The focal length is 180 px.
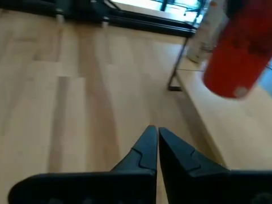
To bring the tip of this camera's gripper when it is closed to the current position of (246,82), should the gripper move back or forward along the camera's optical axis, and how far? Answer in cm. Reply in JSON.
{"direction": "forward", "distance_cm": 9.7}

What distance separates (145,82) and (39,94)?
18.7 cm

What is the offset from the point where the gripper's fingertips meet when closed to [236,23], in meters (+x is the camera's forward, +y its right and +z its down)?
(0.071, 0.085, -0.098)

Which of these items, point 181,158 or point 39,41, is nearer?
point 181,158

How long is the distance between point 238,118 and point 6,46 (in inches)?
16.78

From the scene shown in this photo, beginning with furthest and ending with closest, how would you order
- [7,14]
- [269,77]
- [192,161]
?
[269,77] > [7,14] > [192,161]

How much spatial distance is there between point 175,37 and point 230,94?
0.384m

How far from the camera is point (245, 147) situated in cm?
24.7

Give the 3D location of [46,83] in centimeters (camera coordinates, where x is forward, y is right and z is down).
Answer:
(30.4, -14.5, -3.0)

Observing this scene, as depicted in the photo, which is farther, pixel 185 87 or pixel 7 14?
pixel 7 14

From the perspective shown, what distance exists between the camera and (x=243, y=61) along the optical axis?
0.192m

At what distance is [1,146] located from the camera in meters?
0.220

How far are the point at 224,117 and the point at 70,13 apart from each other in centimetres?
41.6

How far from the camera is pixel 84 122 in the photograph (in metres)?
0.269

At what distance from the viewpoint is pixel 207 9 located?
395 millimetres

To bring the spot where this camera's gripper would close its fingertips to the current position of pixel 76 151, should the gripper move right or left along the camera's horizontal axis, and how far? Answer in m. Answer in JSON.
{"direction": "left", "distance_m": 0.091}

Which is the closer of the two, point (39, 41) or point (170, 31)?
point (39, 41)

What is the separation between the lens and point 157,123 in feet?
0.986

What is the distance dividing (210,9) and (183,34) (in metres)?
0.177

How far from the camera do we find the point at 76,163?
0.741ft

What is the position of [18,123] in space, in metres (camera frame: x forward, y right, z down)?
(0.245, -0.153, 0.028)

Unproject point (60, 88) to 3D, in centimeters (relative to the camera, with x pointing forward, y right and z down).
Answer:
(30.3, -12.2, -2.2)

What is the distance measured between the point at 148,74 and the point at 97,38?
159 mm

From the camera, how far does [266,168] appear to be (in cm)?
23.0

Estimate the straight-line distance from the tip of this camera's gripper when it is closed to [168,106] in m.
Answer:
0.231

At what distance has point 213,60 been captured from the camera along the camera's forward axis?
0.215 metres

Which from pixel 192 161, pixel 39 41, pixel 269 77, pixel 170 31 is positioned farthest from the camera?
pixel 269 77
